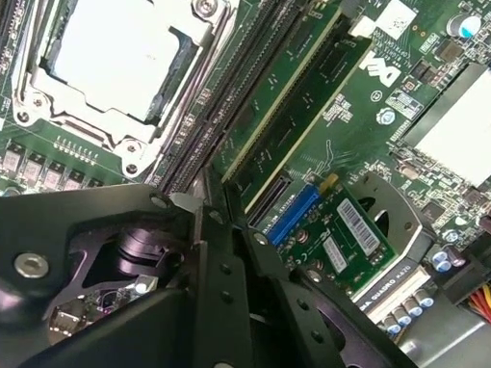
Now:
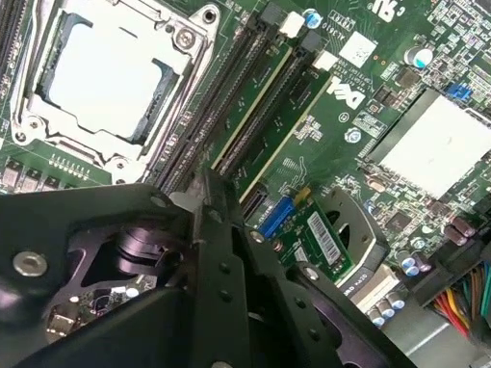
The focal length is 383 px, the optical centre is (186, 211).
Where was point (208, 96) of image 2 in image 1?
[229, 72]
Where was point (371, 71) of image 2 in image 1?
[409, 44]
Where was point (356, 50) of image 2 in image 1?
[394, 19]
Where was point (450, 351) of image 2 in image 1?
[486, 352]
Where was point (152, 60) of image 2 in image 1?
[169, 28]
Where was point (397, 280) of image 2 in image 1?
[427, 276]
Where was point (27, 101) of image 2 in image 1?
[30, 76]
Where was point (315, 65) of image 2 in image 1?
[351, 32]
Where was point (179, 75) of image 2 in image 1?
[198, 47]
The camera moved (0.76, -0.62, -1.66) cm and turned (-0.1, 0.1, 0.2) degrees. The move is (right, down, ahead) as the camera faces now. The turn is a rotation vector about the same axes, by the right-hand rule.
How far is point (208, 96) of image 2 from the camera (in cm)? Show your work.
Same point in image 1: (229, 72)
Lens distortion: small
Without the rotation = (229, 72) rotated by (0.1, -0.1, -0.2) degrees = (228, 71)
Disparity in y = 71 - 96 = -25 px
Pixels from centre = 71 - 211 = -140 px
Depth = (focal length · move down - pixels from centre · move ahead) / disparity = (383 · (-0.62) - (-140) · (-1.66)) / (-25) = (-237.46 - 232.4) / (-25) = -469.86 / (-25) = 18.8 cm
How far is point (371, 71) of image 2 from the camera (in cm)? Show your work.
Same point in image 1: (409, 44)
Lens distortion: small
Without the rotation = (409, 44) rotated by (0.1, -0.1, -0.2) degrees = (408, 43)
Disparity in x = 408 - 371 = 37 px
Pixels from centre = 408 - 186 = 222 px
Depth = (focal length · move right - pixels from centre · move ahead) / disparity = (383 · 0.76 - 222 · (-1.66)) / 37 = (291.08 - (-368.52)) / 37 = 659.6 / 37 = 17.8 cm
